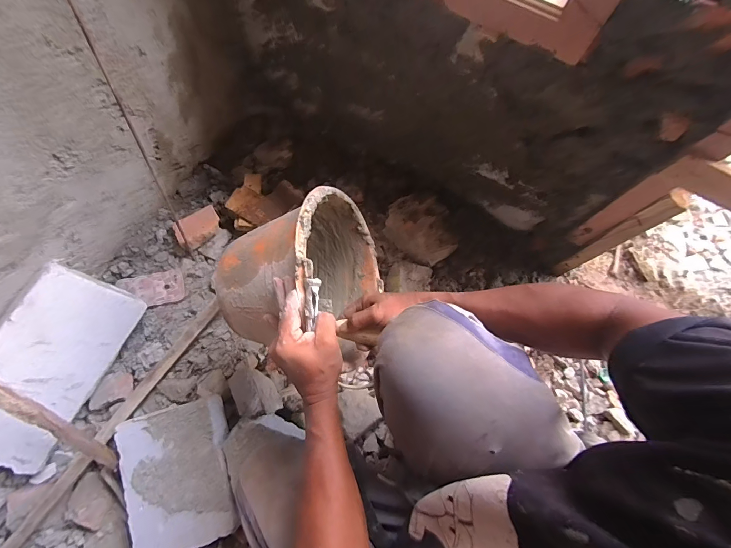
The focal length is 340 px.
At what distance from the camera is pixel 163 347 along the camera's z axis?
0.782m

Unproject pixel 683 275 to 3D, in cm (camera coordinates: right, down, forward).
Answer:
(82.4, 0.5, 89.1)

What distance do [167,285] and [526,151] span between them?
33.51 inches

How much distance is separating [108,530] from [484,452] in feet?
2.660

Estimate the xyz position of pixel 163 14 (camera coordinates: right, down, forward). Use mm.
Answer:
(-373, -479, 632)

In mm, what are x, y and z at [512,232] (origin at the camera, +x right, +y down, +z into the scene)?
(366, -103, 857)

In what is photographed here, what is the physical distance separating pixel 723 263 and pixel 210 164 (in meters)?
1.379

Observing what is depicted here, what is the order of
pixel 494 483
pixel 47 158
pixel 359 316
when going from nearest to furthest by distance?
1. pixel 494 483
2. pixel 359 316
3. pixel 47 158

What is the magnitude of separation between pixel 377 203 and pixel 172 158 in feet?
1.666

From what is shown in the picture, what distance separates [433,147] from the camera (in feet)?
2.606

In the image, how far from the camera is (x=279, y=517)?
19.45 inches

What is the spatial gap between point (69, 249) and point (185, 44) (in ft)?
1.586

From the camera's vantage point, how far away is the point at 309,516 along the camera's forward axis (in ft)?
1.180

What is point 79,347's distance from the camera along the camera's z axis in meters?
0.697

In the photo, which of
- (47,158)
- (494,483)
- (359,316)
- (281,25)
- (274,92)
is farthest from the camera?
(274,92)

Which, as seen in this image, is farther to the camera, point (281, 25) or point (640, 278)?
point (640, 278)

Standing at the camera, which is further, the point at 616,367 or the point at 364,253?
the point at 364,253

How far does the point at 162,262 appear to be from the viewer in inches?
34.10

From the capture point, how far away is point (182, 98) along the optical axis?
0.760 meters

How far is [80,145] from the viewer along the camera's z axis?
0.634m

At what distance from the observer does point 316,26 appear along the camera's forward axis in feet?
2.199

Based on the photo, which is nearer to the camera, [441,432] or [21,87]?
[441,432]

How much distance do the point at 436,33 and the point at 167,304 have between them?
80.1 centimetres
